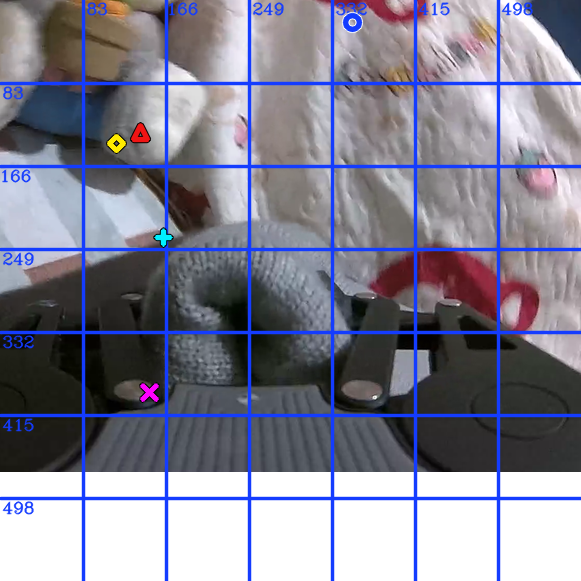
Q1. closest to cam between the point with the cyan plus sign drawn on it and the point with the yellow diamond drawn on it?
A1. the point with the yellow diamond drawn on it

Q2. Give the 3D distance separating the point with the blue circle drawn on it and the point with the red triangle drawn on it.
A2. around 0.291m

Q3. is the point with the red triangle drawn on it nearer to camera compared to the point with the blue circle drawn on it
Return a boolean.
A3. true

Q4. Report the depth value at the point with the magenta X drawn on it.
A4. around 0.063m

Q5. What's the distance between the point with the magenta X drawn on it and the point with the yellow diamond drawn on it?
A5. around 0.355m

